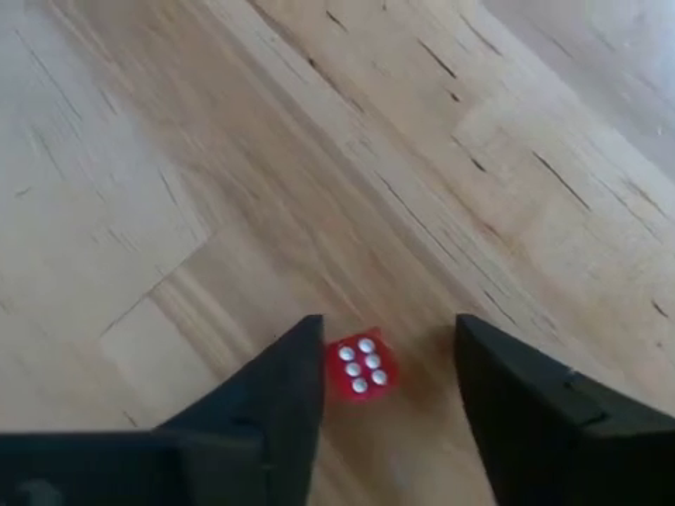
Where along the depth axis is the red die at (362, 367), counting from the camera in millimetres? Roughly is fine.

~108 mm.

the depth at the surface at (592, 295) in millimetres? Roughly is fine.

~111 mm.

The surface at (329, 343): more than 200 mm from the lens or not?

No.

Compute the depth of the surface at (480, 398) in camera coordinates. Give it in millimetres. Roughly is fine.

~87 mm.

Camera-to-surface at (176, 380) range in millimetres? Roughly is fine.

~112 mm.

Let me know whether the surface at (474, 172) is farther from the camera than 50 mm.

Yes.

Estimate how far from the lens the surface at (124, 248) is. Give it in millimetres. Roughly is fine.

~117 mm.

